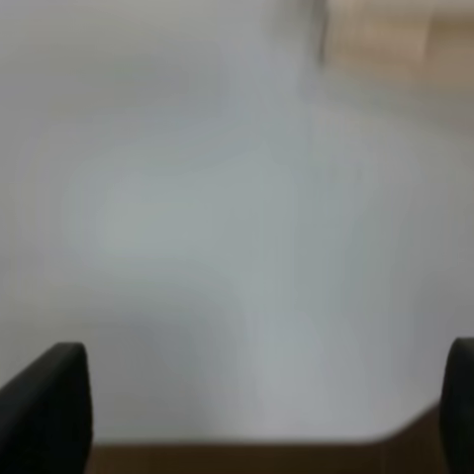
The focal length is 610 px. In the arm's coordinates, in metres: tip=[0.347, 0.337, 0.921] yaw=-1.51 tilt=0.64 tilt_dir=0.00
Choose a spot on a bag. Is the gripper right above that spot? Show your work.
Bag: pixel (446, 34)
Going straight down, the gripper lands at: (238, 381)
Offset right in the image ≈ 0.111 m
Offset up in the image ≈ 0.180 m
Image right, in the arm's axes = (cos(yaw), sin(yaw)) = (cos(-1.51), sin(-1.51)) = (0.061, -0.998)
Image up, in the arm's axes = (-sin(yaw), cos(yaw)) = (0.998, 0.061)
Move = offset right × image right + offset up × image up = 0.111 × (0.061, -0.998) + 0.180 × (0.998, 0.061) = (0.186, -0.100) m
Goal = tip + move = (0.347, 0.337) + (0.186, -0.100) = (0.533, 0.237) m
Distance to move = √(0.186² + (-0.100)²) = 0.211 m
Lined up (within 0.02 m)? 0.211 ≥ 0.02, so no
